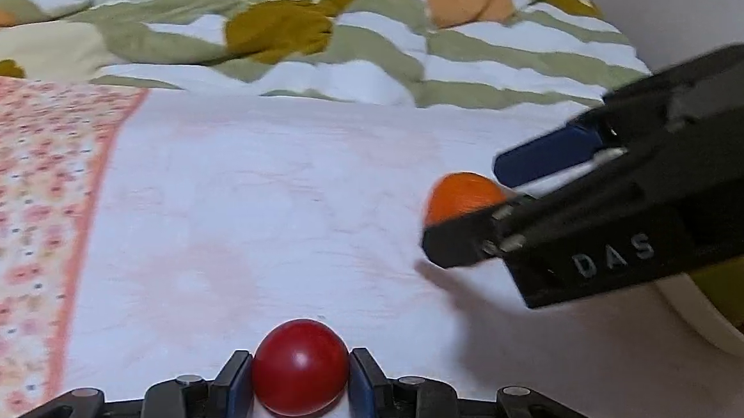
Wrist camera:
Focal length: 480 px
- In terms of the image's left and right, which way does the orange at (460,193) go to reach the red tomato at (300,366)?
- Left.
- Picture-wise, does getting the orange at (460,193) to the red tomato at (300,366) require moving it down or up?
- Down.
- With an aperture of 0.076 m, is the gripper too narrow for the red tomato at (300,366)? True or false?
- False.
